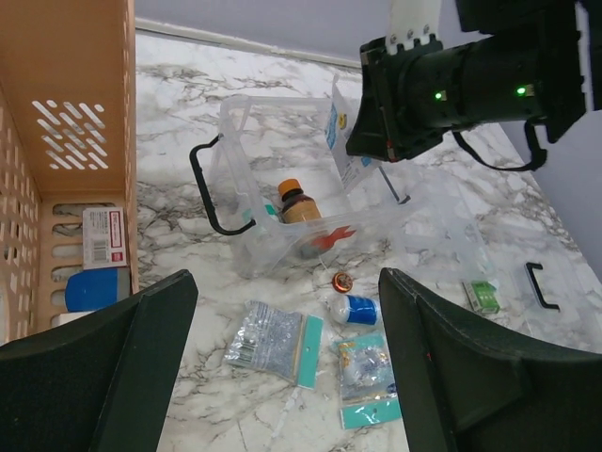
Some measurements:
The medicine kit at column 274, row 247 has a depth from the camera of 361 millimetres.
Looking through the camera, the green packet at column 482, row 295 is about 521 millimetres away.
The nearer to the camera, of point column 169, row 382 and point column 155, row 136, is point column 169, row 382.
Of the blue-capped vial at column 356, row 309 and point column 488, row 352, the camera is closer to point column 488, row 352.
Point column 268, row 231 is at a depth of 332 millimetres.
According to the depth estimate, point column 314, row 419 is 372 millimetres from the camera.
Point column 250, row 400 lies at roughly 358 millimetres from the camera.
